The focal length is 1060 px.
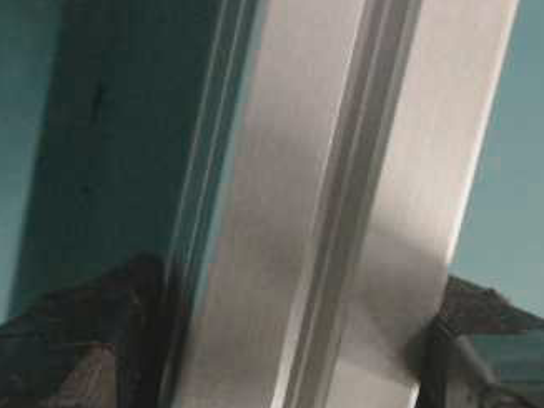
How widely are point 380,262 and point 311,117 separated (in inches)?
0.72

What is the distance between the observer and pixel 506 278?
0.625ft

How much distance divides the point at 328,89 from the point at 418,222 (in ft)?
0.060

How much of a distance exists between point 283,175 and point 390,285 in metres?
0.018

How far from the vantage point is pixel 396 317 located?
0.121 metres

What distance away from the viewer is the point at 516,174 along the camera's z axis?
18.5cm

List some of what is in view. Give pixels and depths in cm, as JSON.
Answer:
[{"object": "bar", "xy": [331, 255], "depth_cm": 12.1}]

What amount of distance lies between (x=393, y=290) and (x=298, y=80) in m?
0.026

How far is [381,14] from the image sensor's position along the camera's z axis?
0.115 meters

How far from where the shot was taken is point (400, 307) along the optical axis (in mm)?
121

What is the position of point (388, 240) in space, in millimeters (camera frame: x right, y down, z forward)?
(13, 4, 118)

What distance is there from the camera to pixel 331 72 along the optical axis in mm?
114

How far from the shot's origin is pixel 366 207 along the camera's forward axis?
11.7 centimetres

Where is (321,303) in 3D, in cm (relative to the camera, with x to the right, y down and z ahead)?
(0.6, 1.2, 12.2)

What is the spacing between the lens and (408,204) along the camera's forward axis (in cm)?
11.8
